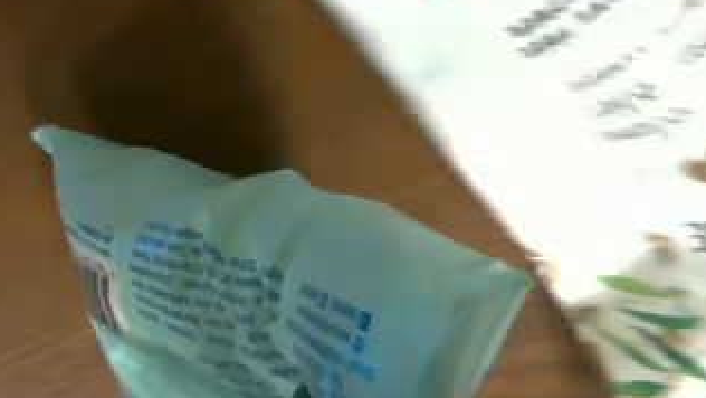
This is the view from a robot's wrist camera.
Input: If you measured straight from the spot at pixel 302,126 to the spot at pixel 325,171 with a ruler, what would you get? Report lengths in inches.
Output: 0.4 inches.
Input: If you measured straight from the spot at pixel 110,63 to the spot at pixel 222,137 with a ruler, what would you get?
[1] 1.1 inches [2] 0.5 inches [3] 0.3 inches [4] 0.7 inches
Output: [1]
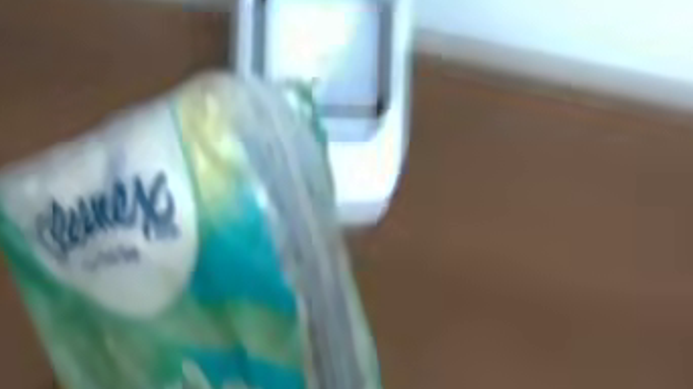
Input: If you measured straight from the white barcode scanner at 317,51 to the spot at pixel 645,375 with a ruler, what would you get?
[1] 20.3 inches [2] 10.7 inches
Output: [2]
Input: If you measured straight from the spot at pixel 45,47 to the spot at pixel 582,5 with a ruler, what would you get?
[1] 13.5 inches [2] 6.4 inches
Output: [1]
